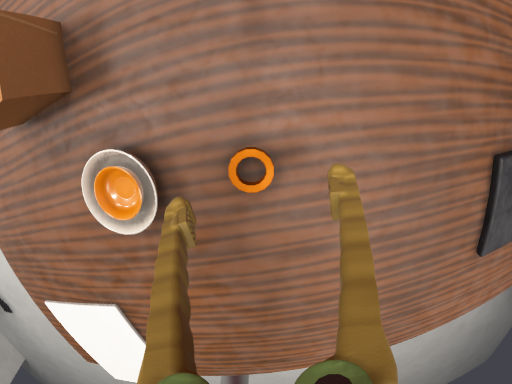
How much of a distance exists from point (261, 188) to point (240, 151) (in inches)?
2.09

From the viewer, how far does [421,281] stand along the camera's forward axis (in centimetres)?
39.3

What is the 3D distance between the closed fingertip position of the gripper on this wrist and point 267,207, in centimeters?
16.1

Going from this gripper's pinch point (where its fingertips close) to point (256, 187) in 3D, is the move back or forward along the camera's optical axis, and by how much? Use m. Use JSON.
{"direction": "forward", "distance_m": 0.133}

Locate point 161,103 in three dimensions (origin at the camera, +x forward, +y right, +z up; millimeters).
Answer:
(281, -118, 111)

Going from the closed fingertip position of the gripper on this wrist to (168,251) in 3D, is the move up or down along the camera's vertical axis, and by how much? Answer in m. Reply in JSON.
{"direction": "down", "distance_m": 0.027}

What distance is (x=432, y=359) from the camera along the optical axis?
2.31 meters

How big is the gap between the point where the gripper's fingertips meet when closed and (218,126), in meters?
0.15

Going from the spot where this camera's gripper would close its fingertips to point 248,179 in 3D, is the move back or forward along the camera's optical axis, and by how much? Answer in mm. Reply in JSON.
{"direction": "forward", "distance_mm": 144}

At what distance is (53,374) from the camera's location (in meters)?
3.03

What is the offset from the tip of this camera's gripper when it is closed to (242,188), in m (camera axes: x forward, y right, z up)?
(0.134, -0.019, 0.007)

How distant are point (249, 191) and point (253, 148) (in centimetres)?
5.4

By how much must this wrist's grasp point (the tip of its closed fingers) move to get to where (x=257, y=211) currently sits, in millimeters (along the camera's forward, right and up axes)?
(161, 0, -24)

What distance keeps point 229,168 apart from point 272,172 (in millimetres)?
52

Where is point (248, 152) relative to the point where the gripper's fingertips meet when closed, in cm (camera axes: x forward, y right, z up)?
(11.7, -1.1, 4.9)

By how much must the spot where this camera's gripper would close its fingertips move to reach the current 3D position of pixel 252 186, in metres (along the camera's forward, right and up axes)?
(0.133, -0.007, 0.009)

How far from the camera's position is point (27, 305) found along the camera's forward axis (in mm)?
1999

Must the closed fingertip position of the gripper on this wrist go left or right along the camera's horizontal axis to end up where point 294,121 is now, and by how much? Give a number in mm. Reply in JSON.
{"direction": "right", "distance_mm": 44}

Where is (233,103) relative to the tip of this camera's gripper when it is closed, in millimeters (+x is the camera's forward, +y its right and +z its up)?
(108, -29, 108)

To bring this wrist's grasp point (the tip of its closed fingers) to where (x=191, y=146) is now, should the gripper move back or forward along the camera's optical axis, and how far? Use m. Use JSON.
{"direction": "forward", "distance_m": 0.128}
